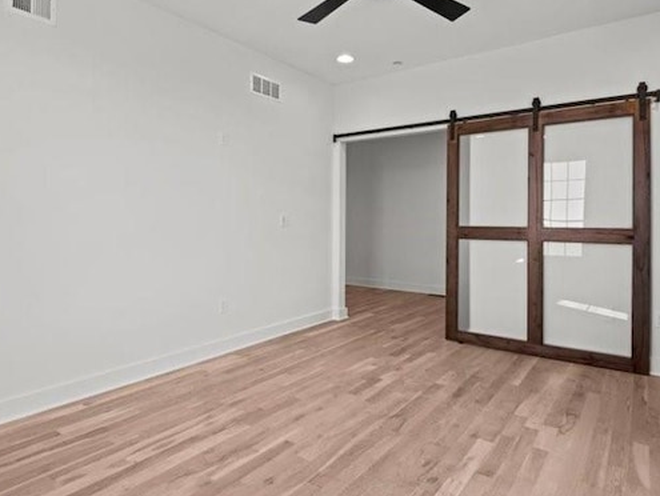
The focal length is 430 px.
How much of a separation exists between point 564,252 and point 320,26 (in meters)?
2.97

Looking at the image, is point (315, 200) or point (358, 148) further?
point (358, 148)

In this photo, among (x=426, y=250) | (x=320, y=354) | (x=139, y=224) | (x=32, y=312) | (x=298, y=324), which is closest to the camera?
(x=32, y=312)

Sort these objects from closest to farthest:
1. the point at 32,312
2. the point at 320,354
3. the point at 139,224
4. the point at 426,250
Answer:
the point at 32,312 → the point at 139,224 → the point at 320,354 → the point at 426,250

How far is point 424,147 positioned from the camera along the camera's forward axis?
7.21 meters

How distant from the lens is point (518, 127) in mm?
3989

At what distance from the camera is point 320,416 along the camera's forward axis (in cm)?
281

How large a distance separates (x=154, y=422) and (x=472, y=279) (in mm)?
3129

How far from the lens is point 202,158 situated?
3859mm

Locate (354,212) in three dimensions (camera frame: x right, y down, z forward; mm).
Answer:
(468, -688, 8225)

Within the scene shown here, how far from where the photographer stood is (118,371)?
3.37 m

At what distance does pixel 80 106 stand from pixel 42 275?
1.18 m

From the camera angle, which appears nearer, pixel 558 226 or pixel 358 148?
pixel 558 226

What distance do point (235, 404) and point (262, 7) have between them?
9.83 ft

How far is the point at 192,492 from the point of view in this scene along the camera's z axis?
2070 millimetres

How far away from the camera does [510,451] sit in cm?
235

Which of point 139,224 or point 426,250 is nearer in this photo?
point 139,224

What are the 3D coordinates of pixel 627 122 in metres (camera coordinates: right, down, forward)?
(2.49, -1.06, 3.44)

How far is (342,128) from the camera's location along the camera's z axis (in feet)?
17.4

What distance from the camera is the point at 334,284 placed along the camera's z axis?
17.8 ft

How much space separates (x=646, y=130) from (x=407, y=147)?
4.33 m

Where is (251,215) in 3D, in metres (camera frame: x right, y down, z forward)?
(-0.78, -0.34, 4.36)

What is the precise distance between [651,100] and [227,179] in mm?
3692
